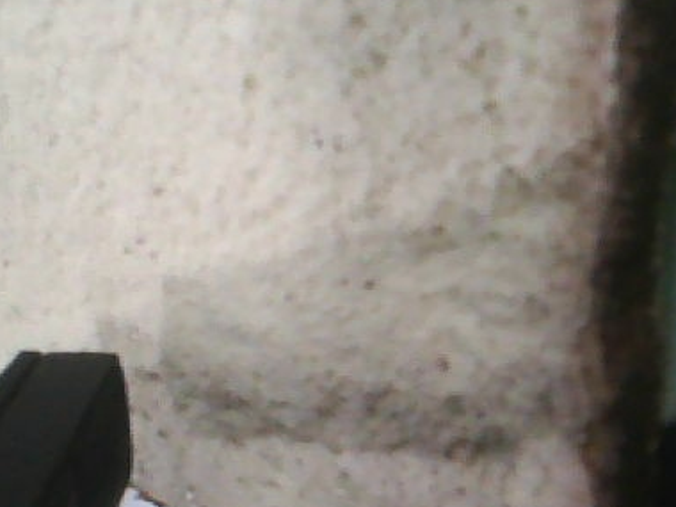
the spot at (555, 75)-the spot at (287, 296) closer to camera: spot at (555, 75)
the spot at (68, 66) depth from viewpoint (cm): 12.2
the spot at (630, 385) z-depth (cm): 8.8
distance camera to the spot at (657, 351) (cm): 8.9
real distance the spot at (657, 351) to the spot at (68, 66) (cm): 8.5
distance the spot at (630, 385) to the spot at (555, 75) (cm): 3.2
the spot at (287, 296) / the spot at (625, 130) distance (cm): 4.5
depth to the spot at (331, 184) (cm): 9.8
